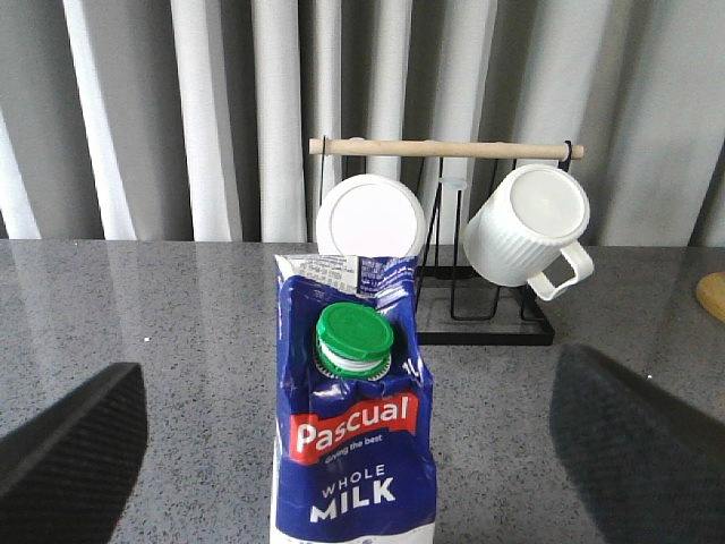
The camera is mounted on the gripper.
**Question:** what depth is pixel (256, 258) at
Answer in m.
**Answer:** 0.654 metres or so.

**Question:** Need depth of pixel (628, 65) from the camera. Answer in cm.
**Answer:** Depth: 66.3 centimetres.

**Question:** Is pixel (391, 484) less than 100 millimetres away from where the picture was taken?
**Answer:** No

